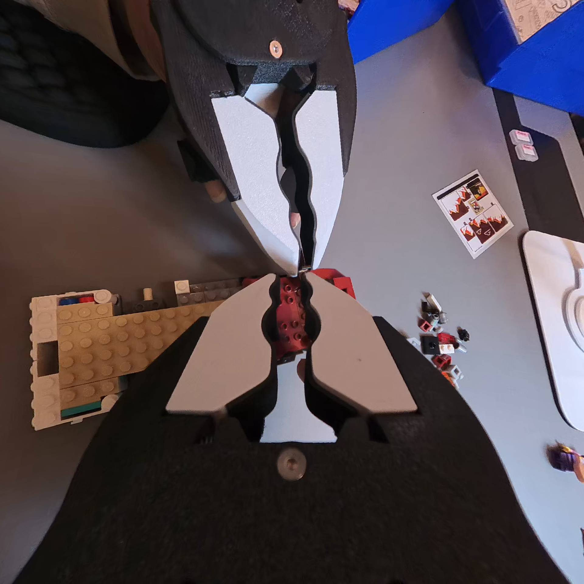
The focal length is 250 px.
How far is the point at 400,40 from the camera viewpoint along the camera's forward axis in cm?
31.3

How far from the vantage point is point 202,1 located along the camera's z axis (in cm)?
9.1

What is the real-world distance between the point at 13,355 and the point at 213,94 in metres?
0.169

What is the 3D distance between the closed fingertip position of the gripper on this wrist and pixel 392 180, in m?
0.188

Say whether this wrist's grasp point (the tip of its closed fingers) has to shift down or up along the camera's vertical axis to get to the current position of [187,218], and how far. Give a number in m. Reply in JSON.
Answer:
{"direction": "up", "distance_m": 0.046}

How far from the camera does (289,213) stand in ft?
0.430

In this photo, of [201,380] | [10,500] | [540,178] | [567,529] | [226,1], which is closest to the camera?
[201,380]

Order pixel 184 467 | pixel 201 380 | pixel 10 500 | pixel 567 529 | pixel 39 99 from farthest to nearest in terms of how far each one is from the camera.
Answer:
pixel 567 529
pixel 39 99
pixel 10 500
pixel 201 380
pixel 184 467

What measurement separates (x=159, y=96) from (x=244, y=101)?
127 millimetres

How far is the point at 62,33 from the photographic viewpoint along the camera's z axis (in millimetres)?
164

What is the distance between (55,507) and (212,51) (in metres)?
0.224

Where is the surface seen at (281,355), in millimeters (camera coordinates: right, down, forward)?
(-6, 39, 152)

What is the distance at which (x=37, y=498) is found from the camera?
0.123 m

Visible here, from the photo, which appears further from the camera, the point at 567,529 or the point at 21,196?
the point at 567,529

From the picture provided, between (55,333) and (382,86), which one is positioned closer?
(55,333)

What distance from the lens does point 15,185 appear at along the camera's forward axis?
0.151 metres

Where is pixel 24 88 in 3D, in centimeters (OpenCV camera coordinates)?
(-16.2, -12.4, 14.9)

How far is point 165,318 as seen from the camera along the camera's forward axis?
5.60 inches

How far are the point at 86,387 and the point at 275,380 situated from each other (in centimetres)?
11.1

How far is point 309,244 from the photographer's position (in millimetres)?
146

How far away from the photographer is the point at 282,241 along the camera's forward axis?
0.133 metres

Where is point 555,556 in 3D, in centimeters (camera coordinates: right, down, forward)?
(22.6, 22.6, 20.9)

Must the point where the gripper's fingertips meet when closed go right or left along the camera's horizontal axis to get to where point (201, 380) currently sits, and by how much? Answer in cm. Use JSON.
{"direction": "left", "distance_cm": 2.6}

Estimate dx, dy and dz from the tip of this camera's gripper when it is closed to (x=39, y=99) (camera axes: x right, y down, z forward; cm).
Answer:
(-15.5, -11.0, 0.7)

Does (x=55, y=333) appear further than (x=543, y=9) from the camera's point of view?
No

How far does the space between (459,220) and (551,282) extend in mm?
143

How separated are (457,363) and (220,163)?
0.824 ft
